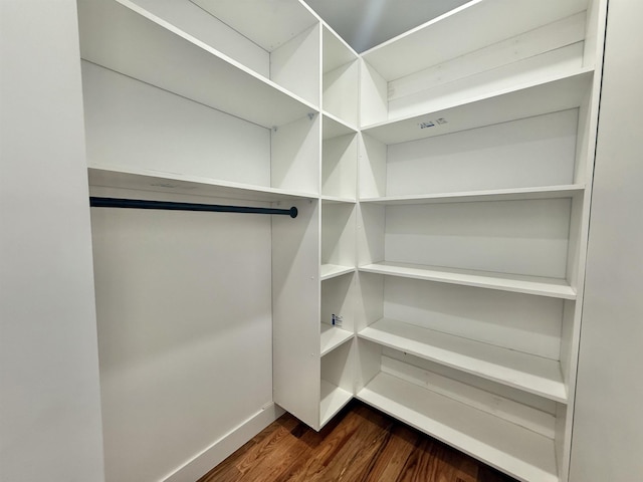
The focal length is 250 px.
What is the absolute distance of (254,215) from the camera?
1422 millimetres

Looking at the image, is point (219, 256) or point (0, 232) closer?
point (0, 232)

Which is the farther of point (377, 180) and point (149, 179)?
point (377, 180)

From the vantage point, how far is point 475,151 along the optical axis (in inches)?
56.4

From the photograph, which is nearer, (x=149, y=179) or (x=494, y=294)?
(x=149, y=179)

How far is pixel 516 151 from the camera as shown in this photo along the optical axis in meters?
1.31

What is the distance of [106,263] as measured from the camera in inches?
36.2

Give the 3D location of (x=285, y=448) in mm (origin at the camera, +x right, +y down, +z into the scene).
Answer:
(-202, 1177, 1406)

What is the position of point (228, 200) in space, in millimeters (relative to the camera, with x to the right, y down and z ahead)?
(-482, -211, 1285)

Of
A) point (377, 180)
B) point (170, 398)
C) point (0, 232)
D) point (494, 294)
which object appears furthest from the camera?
point (377, 180)

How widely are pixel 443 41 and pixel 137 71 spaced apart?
57.4 inches

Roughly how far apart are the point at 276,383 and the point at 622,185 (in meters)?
1.78

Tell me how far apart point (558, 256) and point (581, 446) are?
0.78 metres

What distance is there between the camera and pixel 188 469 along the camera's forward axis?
1.20m

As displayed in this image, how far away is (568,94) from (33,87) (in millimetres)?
1726

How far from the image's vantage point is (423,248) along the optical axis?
1637mm

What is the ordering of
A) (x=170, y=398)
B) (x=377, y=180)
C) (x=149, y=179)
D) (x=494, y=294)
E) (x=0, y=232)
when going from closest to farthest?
(x=0, y=232) < (x=149, y=179) < (x=170, y=398) < (x=494, y=294) < (x=377, y=180)

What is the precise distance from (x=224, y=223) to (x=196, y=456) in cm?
117

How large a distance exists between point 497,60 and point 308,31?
40.3 inches

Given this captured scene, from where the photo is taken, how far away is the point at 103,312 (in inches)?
36.1

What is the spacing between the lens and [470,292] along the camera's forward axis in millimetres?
1482

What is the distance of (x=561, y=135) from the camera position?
120 centimetres

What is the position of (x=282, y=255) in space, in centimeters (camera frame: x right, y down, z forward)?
(-23, 9, 147)
